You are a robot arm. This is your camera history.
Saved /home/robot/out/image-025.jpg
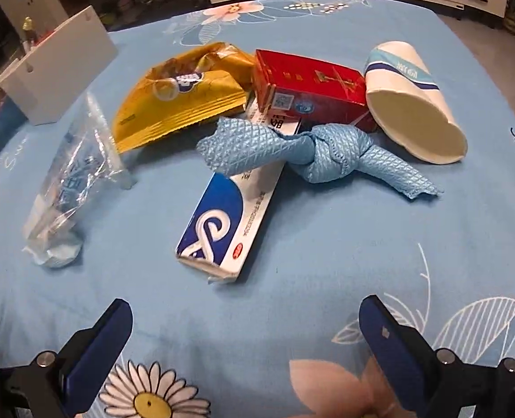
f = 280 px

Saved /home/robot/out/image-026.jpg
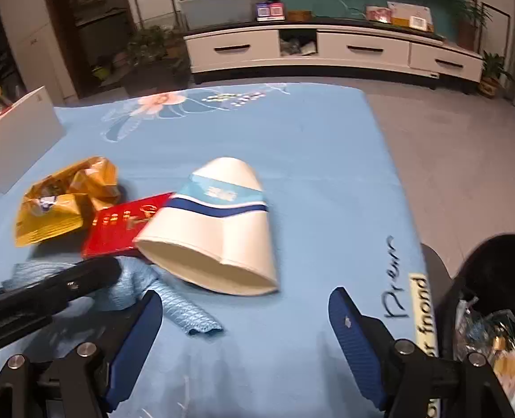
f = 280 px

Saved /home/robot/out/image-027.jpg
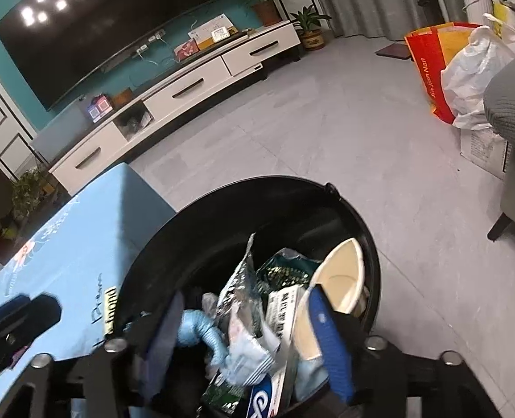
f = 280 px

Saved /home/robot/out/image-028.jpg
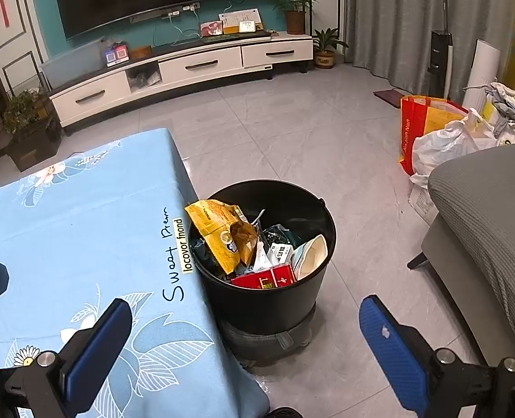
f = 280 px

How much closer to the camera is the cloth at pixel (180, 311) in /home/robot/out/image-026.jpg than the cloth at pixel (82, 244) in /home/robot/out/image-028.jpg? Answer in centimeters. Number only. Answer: 25.5
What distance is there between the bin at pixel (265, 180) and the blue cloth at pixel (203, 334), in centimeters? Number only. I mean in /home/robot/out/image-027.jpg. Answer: 15.6
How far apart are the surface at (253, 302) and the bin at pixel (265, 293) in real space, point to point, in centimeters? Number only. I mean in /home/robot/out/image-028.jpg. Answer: 3.0
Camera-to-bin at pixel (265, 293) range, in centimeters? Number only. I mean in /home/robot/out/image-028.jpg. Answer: 33.3
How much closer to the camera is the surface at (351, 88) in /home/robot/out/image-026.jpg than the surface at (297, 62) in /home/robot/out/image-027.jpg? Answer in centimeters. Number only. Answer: 147.3
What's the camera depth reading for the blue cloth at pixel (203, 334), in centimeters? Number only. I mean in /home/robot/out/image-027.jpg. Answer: 23.7
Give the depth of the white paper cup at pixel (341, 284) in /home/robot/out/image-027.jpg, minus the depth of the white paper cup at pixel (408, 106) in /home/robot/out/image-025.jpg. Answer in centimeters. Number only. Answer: 4.6
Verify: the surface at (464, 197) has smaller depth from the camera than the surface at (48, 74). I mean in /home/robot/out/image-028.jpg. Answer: Yes
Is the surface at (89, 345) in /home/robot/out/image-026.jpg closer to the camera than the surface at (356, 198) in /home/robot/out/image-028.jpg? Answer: Yes
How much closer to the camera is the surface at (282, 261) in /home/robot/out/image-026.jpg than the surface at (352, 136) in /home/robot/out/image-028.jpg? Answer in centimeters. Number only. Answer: 119.3
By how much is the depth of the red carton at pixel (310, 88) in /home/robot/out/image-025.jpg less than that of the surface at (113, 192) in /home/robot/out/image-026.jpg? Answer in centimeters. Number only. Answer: 8.6
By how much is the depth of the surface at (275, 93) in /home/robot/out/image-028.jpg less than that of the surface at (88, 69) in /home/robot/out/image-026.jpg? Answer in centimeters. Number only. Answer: 47.0
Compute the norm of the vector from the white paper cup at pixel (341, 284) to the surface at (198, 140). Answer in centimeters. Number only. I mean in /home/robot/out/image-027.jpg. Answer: 147.9
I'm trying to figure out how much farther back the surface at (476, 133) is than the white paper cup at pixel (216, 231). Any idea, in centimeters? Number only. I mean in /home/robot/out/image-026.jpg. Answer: 91.6
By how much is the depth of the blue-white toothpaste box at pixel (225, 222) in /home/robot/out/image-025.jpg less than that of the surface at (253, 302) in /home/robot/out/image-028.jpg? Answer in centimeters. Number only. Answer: 20.2
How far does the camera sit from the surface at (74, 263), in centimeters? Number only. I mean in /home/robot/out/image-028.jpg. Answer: 38.6
